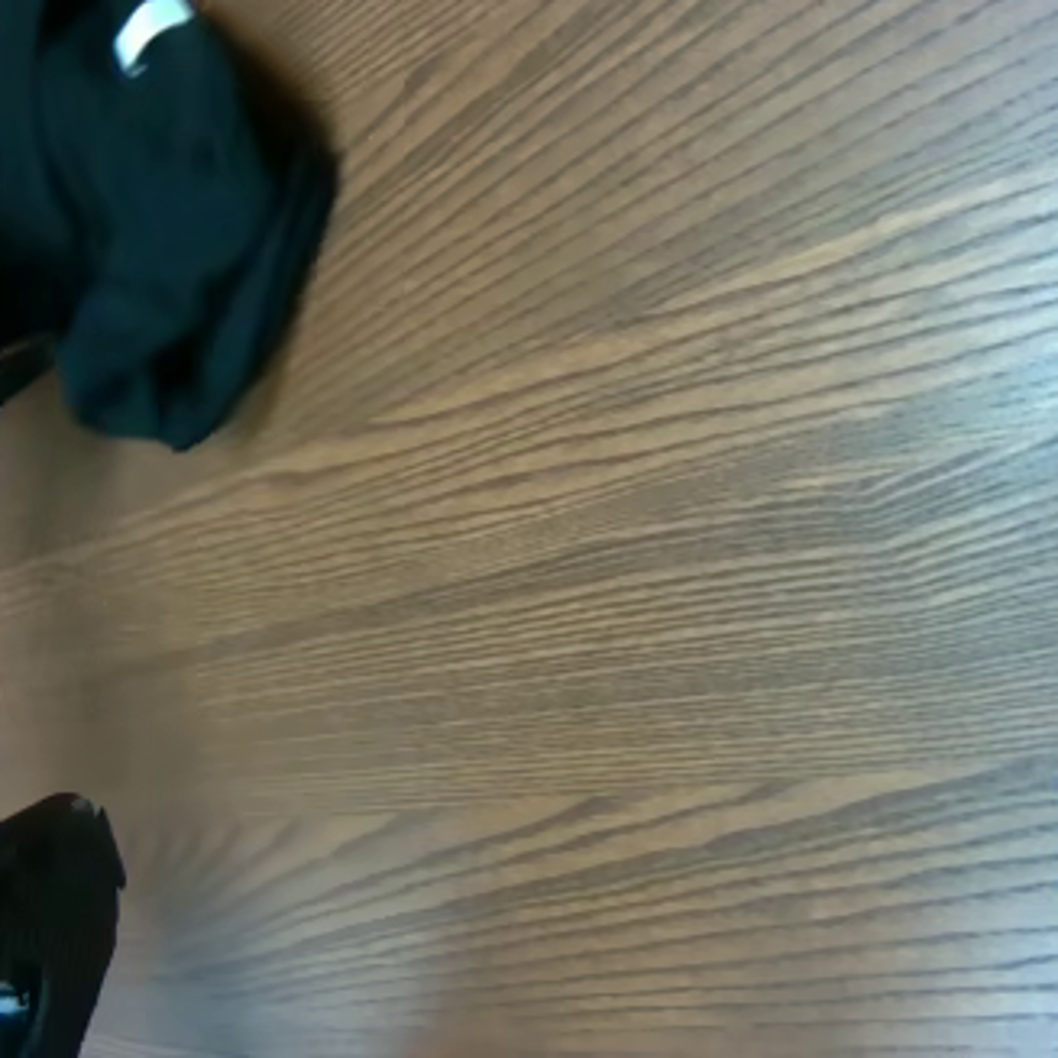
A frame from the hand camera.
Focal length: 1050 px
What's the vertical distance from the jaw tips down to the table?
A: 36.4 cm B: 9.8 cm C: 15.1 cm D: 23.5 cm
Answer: D
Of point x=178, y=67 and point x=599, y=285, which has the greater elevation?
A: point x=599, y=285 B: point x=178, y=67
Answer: B
